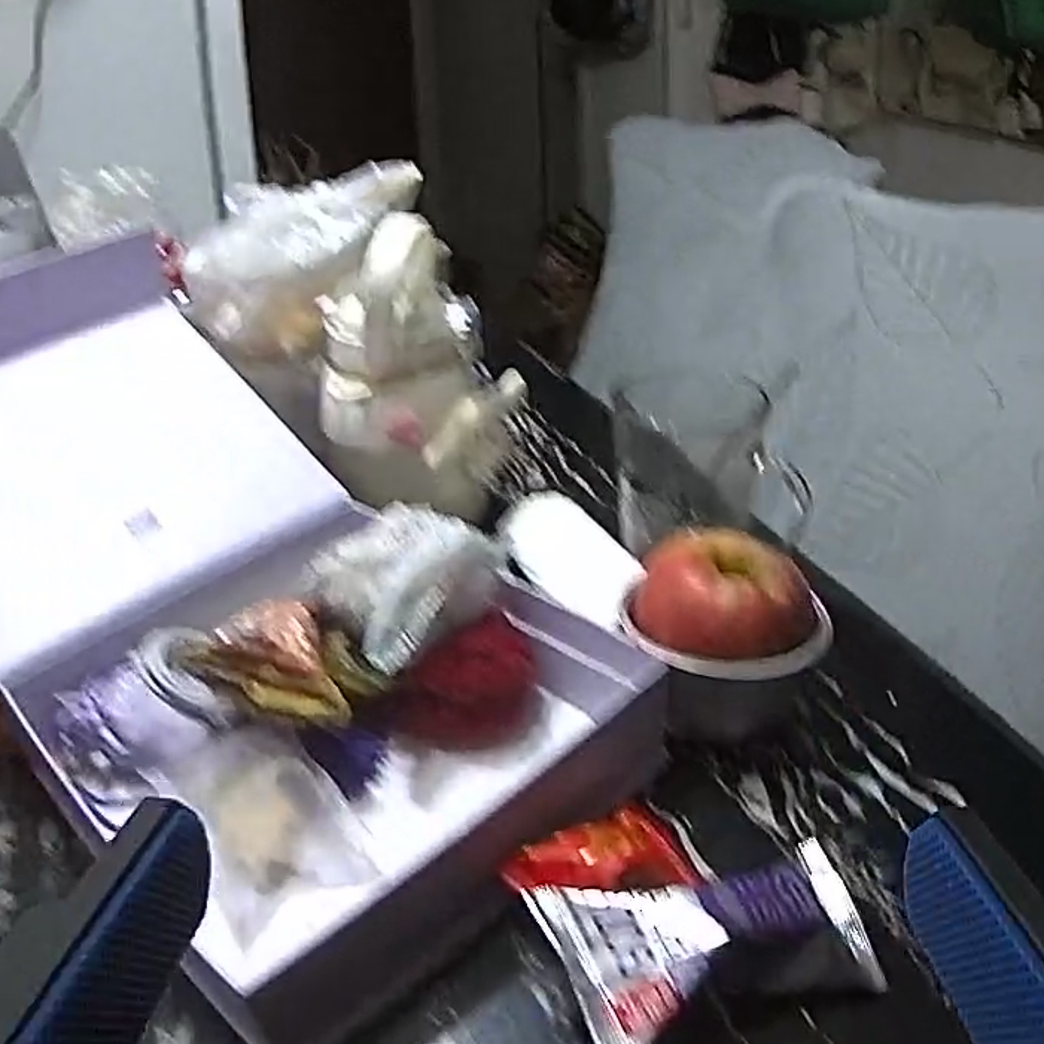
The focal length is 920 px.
Q1. Width of the red apple please. Answer in centimeters. No need to be exact. Answer in JSON.
A1. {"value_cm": 8}

Q2. Depth of the red snack packet at (630, 849) from the viewer? Answer in centimeters. No need to be exact. Answer in JSON.
A2. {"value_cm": 32}

Q3. In terms of distance to the camera, which is greater: the lavender box or the red apple? Answer in JSON.
A3. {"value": "lavender box"}

